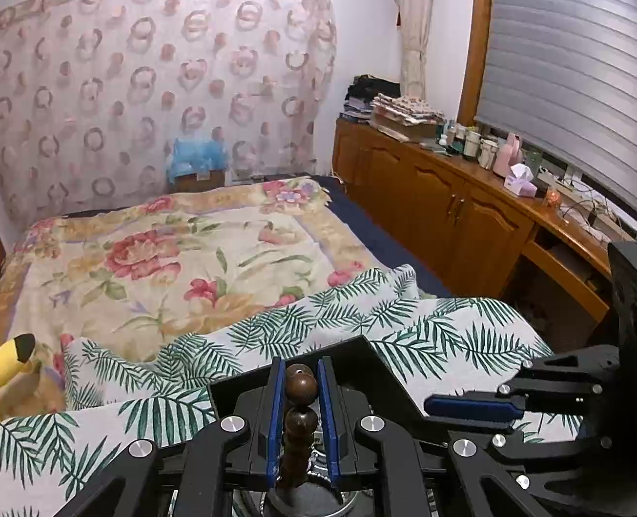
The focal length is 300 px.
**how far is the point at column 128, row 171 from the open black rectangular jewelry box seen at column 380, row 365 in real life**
191.1 cm

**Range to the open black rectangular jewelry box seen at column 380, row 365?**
21.5 cm

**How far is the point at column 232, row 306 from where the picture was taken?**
70.6 cm

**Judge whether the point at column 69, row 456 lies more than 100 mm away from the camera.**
Yes

